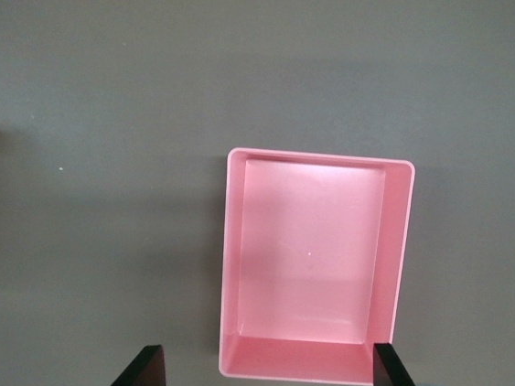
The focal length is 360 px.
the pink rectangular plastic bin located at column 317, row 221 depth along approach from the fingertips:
16in
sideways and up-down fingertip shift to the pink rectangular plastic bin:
right 2in, then up 0in
